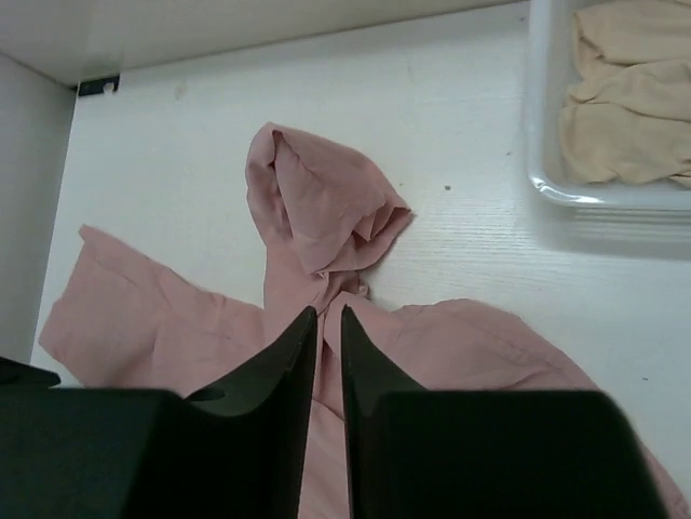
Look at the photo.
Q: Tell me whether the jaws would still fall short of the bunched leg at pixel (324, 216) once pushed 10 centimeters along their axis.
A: yes
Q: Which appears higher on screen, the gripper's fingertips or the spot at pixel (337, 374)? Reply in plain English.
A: The gripper's fingertips are higher in the camera image.
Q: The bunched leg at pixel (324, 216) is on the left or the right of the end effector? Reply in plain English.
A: Should be left.
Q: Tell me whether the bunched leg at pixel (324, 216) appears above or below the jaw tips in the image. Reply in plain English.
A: The bunched leg at pixel (324, 216) appears above the jaw tips in the image.
